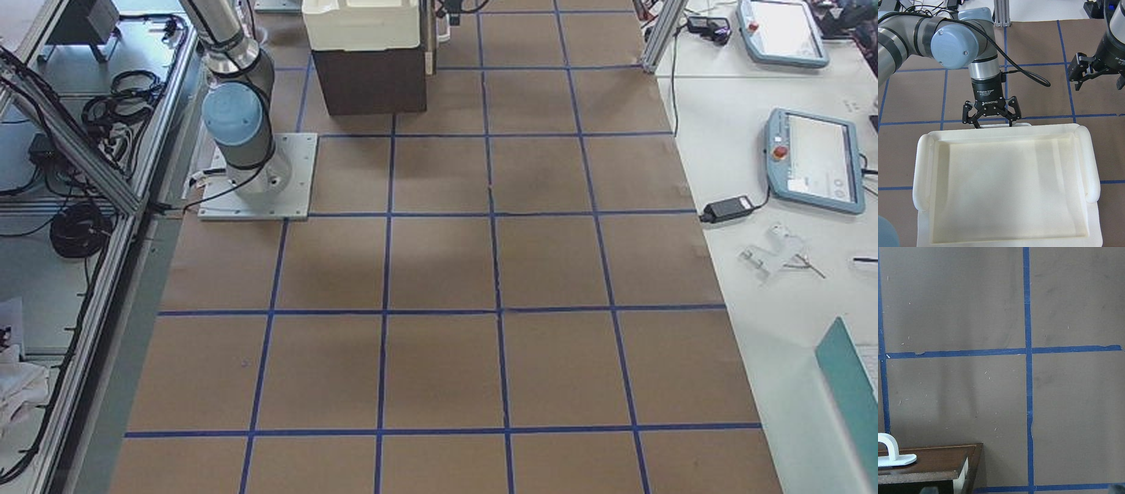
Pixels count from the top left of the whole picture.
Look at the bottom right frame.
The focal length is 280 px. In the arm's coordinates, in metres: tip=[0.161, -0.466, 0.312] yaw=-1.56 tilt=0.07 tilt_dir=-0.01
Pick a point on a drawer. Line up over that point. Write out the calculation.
Drawer: at (898, 478)
Going straight down, the gripper lands at: (1009, 419)
Gap right in the picture ≈ -0.126 m
Gap up in the picture ≈ -0.040 m
Picture right, in the arm's axes = (cos(yaw), sin(yaw)) = (cos(-1.56), sin(-1.56)) = (0.011, -1.000)
Picture up, in the arm's axes = (-sin(yaw), cos(yaw)) = (1.000, 0.011)
Move = gap right · picture right + gap up · picture up = -0.126 · (0.011, -1.000) + (-0.040) · (1.000, 0.011) = (-0.041, 0.126) m
New position = tip + move = (0.161, -0.466) + (-0.041, 0.126) = (0.120, -0.340) m
Length of the move = √((-0.041)² + 0.126²) = 0.133 m
Lined up already (within 0.02 m)? 0.133 ≥ 0.02, so no
